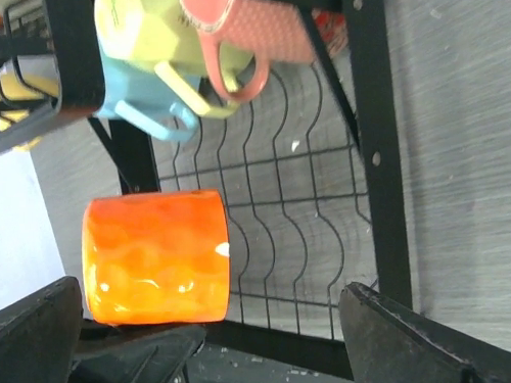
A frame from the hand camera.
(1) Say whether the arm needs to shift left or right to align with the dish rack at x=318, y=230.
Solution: I'm going with right.
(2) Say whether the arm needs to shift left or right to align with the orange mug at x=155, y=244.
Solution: I'm going with left.
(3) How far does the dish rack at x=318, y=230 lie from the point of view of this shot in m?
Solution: Maybe 0.380m.
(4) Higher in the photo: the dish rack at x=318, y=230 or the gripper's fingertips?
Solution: In the photo, the dish rack at x=318, y=230 appears higher than the gripper's fingertips.
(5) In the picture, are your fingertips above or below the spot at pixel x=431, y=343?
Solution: The fingertips appear above the spot at pixel x=431, y=343 in the picture.
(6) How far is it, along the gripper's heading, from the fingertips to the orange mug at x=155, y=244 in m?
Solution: Something like 0.082m.
